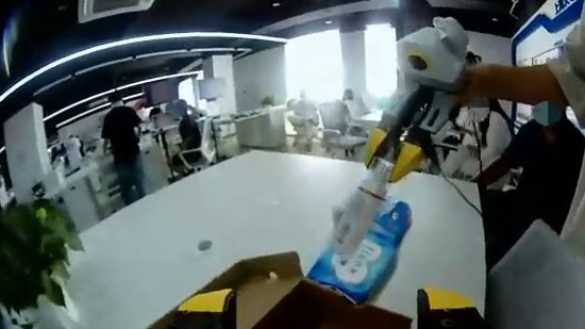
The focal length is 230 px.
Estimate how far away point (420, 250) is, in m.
0.441
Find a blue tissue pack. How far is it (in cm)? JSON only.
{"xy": [355, 277], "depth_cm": 35.4}
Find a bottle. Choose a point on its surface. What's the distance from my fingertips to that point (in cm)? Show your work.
Where the fingertips would meet: pixel (322, 279), depth ≈ 12.4 cm
Bottle: pixel (367, 199), depth ≈ 24.5 cm
Forward = object depth - fingertip depth = 24.5 - 12.4 = 12.1 cm
Right of the fingertips ≈ 4.7 cm
Down from the fingertips ≈ -4.3 cm
Distance = sqrt(forward^2 + right^2 + down^2) = sqrt(12.1^2 + 4.7^2 + (-4.3)^2) = 13.7 cm
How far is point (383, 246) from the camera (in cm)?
41.9
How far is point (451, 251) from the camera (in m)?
0.424
